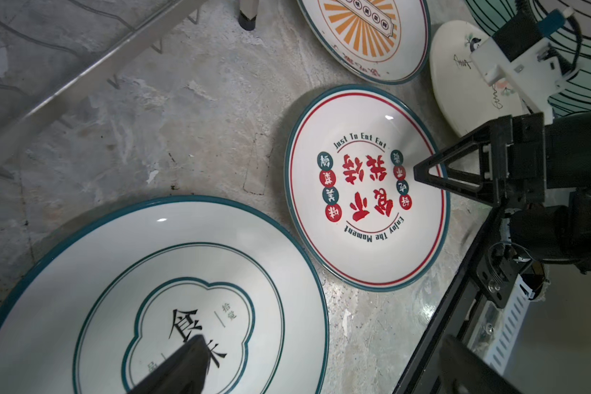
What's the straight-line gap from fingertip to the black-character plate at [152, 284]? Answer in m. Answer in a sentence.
Right now, the black-character plate at [152, 284] is 0.148 m from the gripper tips.
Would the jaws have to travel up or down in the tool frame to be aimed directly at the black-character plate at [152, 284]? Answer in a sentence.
For pointing at the black-character plate at [152, 284], the required vertical shift in the gripper's frame is down.
